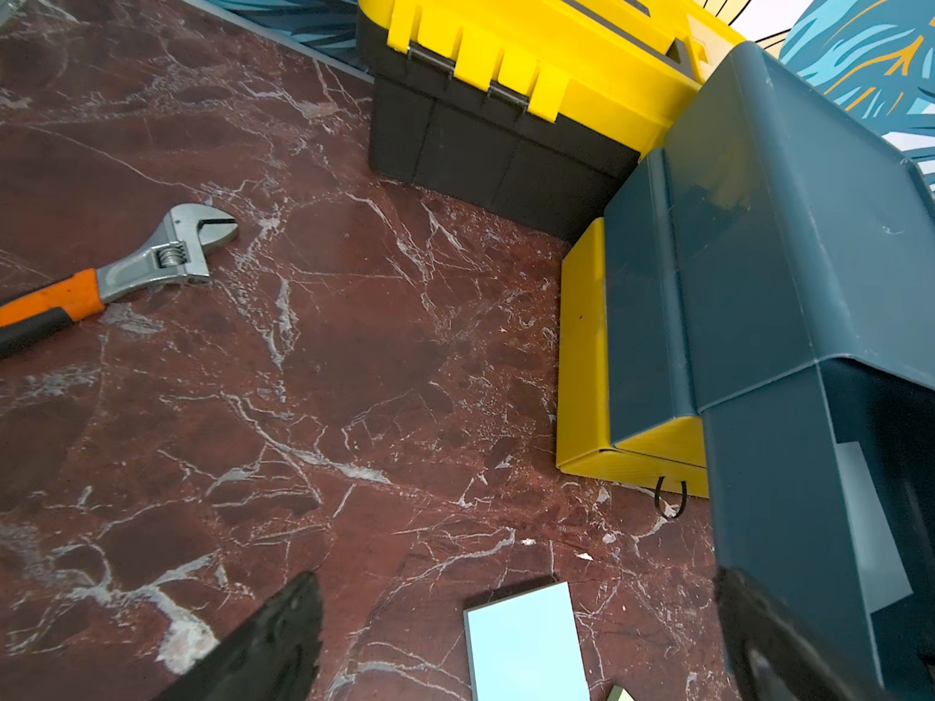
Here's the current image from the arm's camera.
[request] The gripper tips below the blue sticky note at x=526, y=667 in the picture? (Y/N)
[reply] N.
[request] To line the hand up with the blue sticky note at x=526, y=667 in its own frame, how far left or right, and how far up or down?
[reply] 0.005 m right, 0.200 m down.
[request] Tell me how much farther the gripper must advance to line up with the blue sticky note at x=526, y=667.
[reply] Approximately 0.087 m.
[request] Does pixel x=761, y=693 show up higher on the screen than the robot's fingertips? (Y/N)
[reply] N.
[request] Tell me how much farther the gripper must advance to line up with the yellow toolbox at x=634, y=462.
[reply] Approximately 0.170 m.
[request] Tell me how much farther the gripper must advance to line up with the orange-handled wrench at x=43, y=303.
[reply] Approximately 0.154 m.
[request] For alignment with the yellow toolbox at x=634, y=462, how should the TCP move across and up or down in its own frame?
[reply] 0.085 m right, 0.110 m down.
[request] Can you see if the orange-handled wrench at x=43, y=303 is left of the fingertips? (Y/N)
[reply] Y.
